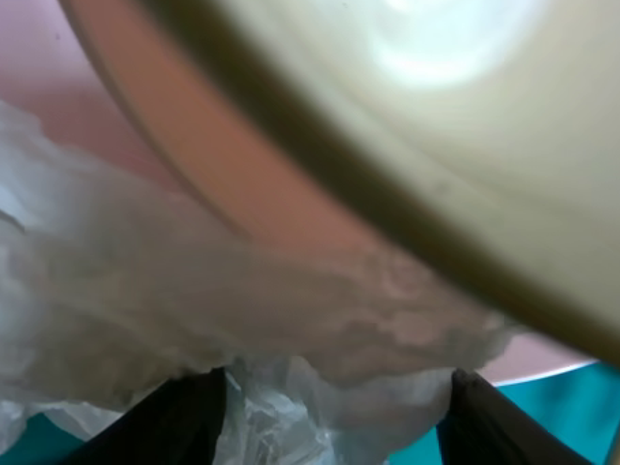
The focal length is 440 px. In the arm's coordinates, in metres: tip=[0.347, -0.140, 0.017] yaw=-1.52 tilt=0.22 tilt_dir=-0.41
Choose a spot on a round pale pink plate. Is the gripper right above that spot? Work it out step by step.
Round pale pink plate: at (34, 70)
Where the gripper would land: (326, 377)
Gap right in the picture ≈ -0.051 m
Gap up in the picture ≈ 0.063 m
Picture right, in the arm's axes = (cos(yaw), sin(yaw)) = (cos(-1.52), sin(-1.52)) = (0.051, -0.999)
Picture up, in the arm's axes = (-sin(yaw), cos(yaw)) = (0.999, 0.051)
Move = gap right × picture right + gap up × picture up = -0.051 × (0.051, -0.999) + 0.063 × (0.999, 0.051) = (0.060, 0.054) m
Goal = tip + move = (0.347, -0.140) + (0.060, 0.054) = (0.407, -0.086) m
Length of the move = √(0.060² + 0.054²) = 0.081 m
Lined up (within 0.02 m)? 0.081 ≥ 0.02, so no
